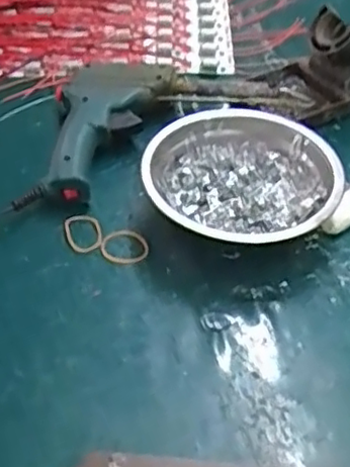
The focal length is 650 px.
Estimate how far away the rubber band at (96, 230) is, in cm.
44.8
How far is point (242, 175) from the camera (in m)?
0.423
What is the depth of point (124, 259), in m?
0.435
